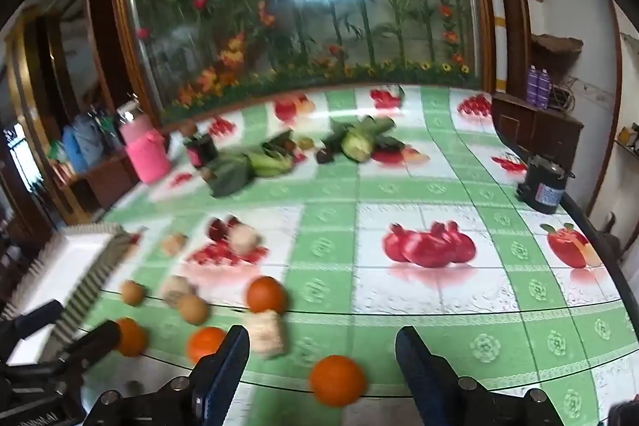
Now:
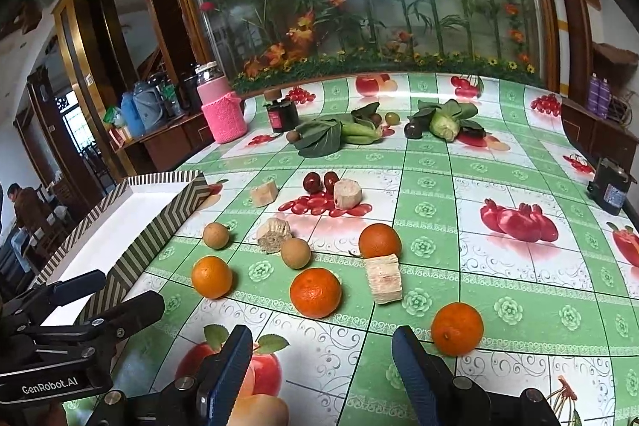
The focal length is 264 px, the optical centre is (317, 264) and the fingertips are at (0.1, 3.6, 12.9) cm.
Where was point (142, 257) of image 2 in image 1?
[74, 313]
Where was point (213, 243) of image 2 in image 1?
[130, 300]
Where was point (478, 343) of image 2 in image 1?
[365, 392]
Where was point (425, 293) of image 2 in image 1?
[313, 342]
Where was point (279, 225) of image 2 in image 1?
[178, 282]
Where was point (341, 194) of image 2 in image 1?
[234, 242]
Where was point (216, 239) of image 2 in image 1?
[132, 296]
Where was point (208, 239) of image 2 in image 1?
[125, 296]
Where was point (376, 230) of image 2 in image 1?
[257, 285]
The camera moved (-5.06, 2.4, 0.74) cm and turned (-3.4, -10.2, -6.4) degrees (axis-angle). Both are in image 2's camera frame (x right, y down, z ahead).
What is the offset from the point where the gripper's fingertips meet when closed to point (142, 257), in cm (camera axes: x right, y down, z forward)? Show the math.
Match in image 1: (74, 313)
Lens distortion: too large to triangulate
Estimated depth ~ 24.4 cm
Right of the camera ~ -19.3 cm
Down from the camera ~ -0.7 cm
From the fingertips = (right, down, depth) - fingertips = (-19.3, -0.7, 24.4) - (0.1, 3.6, 12.9) = (-19.4, -4.3, 11.5) cm
Would closing now pinch that exact spot? no
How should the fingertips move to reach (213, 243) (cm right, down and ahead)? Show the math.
Match in image 1: (130, 300)
Lens distortion: too large to triangulate
Estimated depth ~ 23.3 cm
Right of the camera ~ -9.7 cm
Down from the camera ~ -1.9 cm
From the fingertips = (right, down, depth) - fingertips = (-9.7, -1.9, 23.3) - (0.1, 3.6, 12.9) = (-9.8, -5.5, 10.4) cm
Would closing now pinch that exact spot? no
